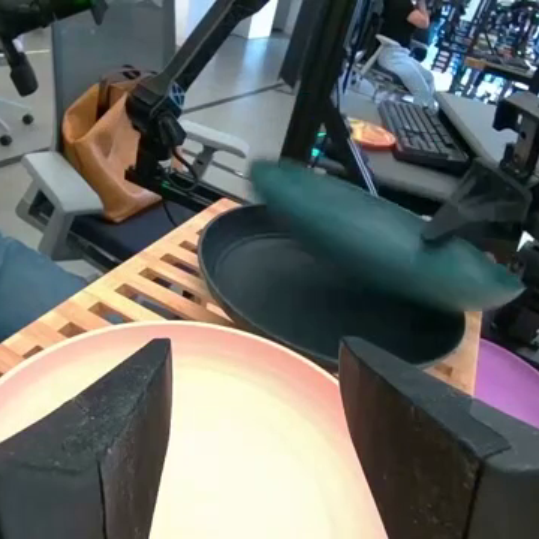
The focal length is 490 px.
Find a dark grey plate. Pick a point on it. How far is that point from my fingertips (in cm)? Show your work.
Where the fingertips would meet: pixel (263, 353), depth: about 10.9 cm
Dark grey plate: pixel (316, 292), depth: about 35.1 cm
Forward = object depth - fingertip depth = 35.1 - 10.9 = 24.2 cm
Right of the fingertips: about 6.2 cm
Down from the fingertips: about -0.3 cm
Total distance = sqrt(forward^2 + right^2 + down^2) = sqrt(24.2^2 + 6.2^2 + (-0.3)^2) = 25.0 cm
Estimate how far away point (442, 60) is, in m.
3.171
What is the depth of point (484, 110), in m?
1.146
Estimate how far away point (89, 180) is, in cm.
104.5
